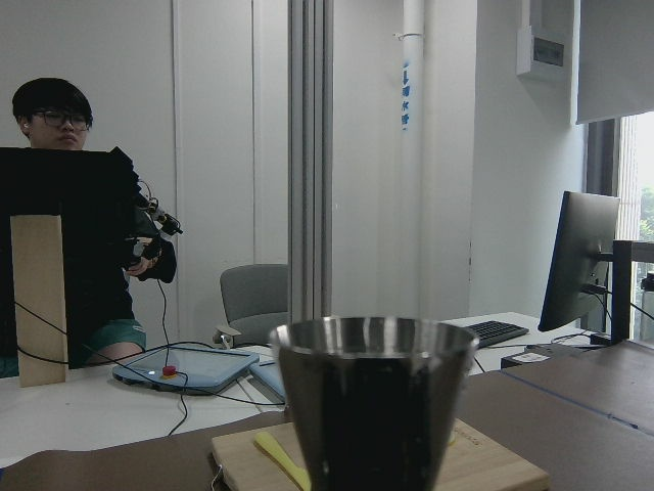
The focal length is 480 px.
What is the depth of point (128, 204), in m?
1.180
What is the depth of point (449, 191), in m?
2.642
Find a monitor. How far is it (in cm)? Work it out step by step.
Position in the image: (575, 288)
Endpoints: (569, 322), (593, 195)
Size in the image = sqrt((593 - 569)^2 + (322 - 195)^2) = 129 px
Actual size: about 31.7 cm
Depth = focal length * actual size / size in the image = 480 * 31.7 / 129 = 118.0 cm
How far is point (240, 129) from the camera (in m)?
2.603
